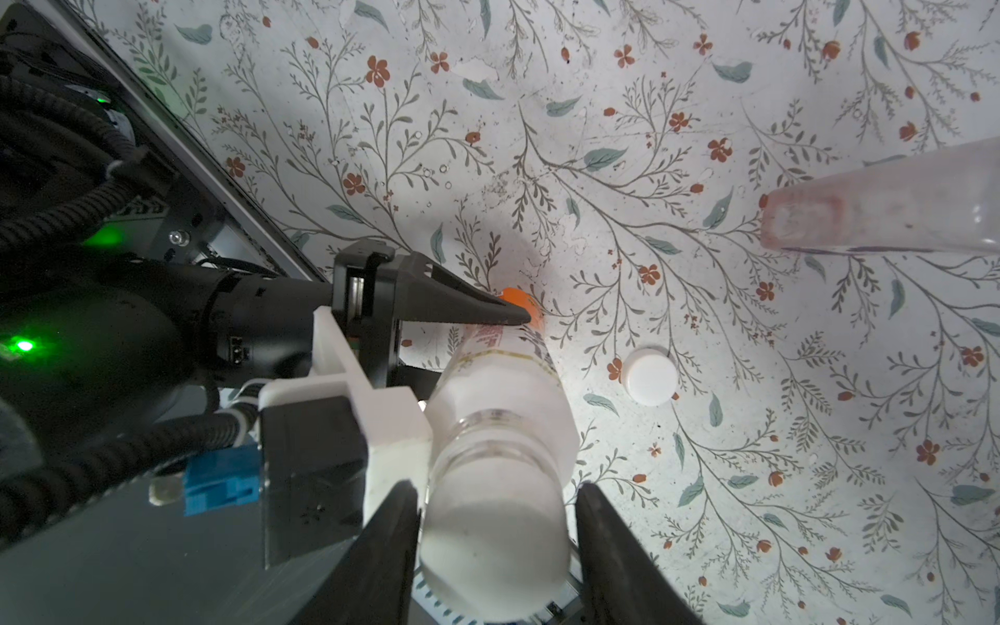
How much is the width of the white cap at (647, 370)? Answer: Around 4.3 centimetres
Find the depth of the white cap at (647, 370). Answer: Around 26.4 centimetres
